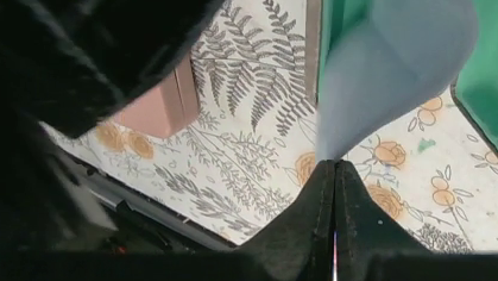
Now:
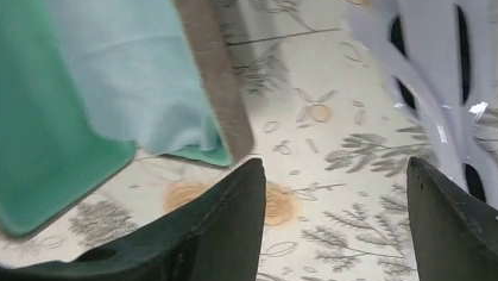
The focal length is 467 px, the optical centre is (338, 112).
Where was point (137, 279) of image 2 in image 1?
on the gripper
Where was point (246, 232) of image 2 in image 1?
on the gripper
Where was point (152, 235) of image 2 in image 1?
on the gripper
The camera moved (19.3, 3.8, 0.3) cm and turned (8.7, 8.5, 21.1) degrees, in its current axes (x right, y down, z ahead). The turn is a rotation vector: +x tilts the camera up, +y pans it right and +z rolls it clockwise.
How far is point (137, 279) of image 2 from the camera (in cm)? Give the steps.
In image 1: it moves with the camera, so can't triangulate
Depth by eye ≈ 5.9 cm
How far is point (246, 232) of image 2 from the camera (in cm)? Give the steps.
In image 1: it moves with the camera, so can't triangulate
Depth by eye ≈ 12.1 cm
